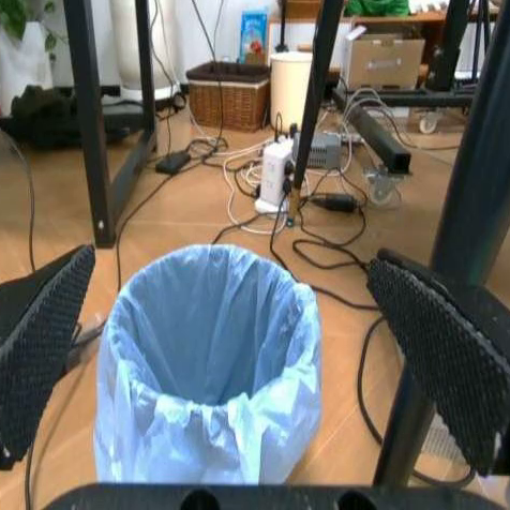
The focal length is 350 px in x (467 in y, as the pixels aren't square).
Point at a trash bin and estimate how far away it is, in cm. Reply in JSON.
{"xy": [210, 371], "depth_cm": 52.8}
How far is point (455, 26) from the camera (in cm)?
155.6
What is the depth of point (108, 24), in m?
2.364
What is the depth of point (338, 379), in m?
0.643
